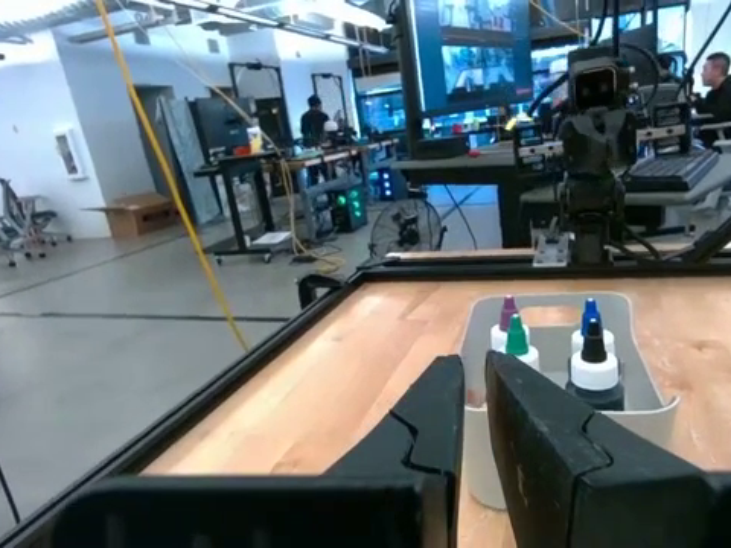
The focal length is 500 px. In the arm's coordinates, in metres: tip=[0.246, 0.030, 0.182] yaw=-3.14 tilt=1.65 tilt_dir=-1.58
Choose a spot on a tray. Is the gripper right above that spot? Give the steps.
Tray: at (648, 417)
Where the gripper would land: below the image
Gap right in the image ~ 0.103 m
Gap up in the image ~ 0.140 m
Image right, in the arm's axes = (cos(yaw), sin(yaw)) = (cos(-3.14), sin(-3.14)) = (-1.000, -0.002)
Image up, in the arm's axes = (-sin(yaw), cos(yaw)) = (0.002, -1.000)
Move = gap right * image right + gap up * image up = 0.103 * (-1.000, -0.002) + 0.140 * (0.002, -1.000) = (-0.103, -0.140) m
Target = tip + move = (0.246, 0.030) + (-0.103, -0.140) = (0.143, -0.110) m
Length of the move = sqrt((-0.103)**2 + (-0.140)**2) = 0.174 m
Lined up (within 0.02 m)? 0.174 >= 0.02, so no
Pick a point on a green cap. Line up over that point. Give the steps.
Green cap: at (518, 341)
Where the gripper would land: below the image
Gap right in the image ~ 0.041 m
Gap up in the image ~ 0.185 m
Image right, in the arm's axes = (cos(yaw), sin(yaw)) = (cos(-3.14), sin(-3.14)) = (-1.000, -0.002)
Image up, in the arm's axes = (-sin(yaw), cos(yaw)) = (0.002, -1.000)
Move = gap right * image right + gap up * image up = 0.041 * (-1.000, -0.002) + 0.185 * (0.002, -1.000) = (-0.041, -0.185) m
Target = tip + move = (0.246, 0.030) + (-0.041, -0.185) = (0.205, -0.155) m
Length of the move = sqrt((-0.041)**2 + (-0.185)**2) = 0.189 m
Lined up to begin with (within 0.02 m)? 0.189 >= 0.02, so no
